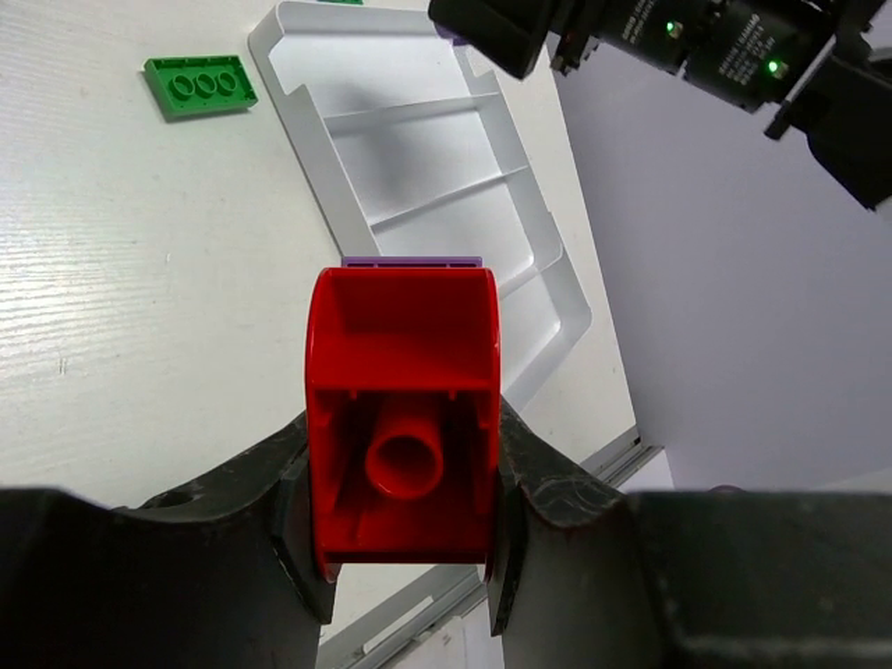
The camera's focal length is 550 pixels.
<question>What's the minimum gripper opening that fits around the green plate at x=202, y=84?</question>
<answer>0.039 m</answer>
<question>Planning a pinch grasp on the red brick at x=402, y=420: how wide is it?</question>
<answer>0.033 m</answer>
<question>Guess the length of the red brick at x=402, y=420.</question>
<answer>0.056 m</answer>
